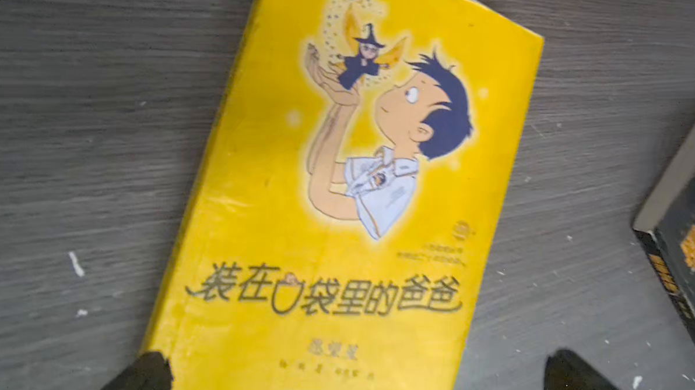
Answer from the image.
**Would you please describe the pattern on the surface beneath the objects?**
It has a dark grey wood-grain pattern with a few pale scuffs and flecks.

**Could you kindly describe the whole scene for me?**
A yellow book with Chinese writing and a cartoon cover lies on a dark grey wood-grain surface. Part of another dark object with a pale edge shows at the right. Two dark, blurry tips, likely the gripper's, appear along the bottom edge.

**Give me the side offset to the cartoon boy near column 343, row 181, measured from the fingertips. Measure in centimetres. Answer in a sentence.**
For the fingers to line up with the cartoon boy near column 343, row 181, the hand should shift 0.3 cm left.

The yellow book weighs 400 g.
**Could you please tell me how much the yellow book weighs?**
400 g

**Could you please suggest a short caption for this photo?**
Yellow Chinese book on grey wood

